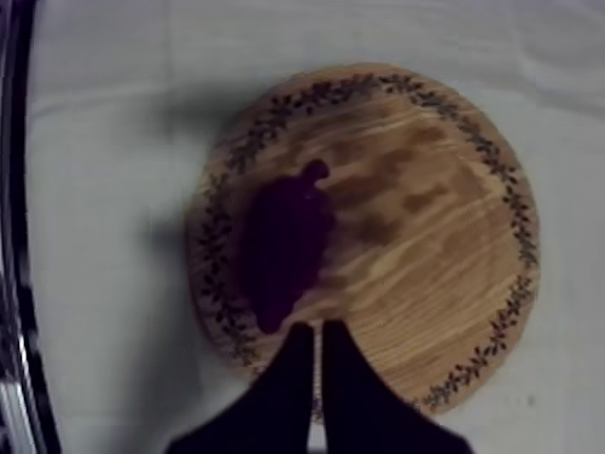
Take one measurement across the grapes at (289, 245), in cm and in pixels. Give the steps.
Actual span ≈ 6.3 cm
Opposite edges: (239, 232), (323, 255)
Apparent span = sqrt((323 - 239)^2 + (255 - 232)^2) = 87 px
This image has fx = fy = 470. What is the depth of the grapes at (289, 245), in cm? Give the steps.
Distance = focal length * actual span / apparent span = 470 * 6.3 / 87 = 34.0 cm
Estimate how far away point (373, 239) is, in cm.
37.9
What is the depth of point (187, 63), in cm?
35.3
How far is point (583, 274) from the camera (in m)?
0.421
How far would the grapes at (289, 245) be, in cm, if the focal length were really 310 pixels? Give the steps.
Distance = focal length * actual span / apparent span = 310 * 6.3 / 87 = 22.4 cm
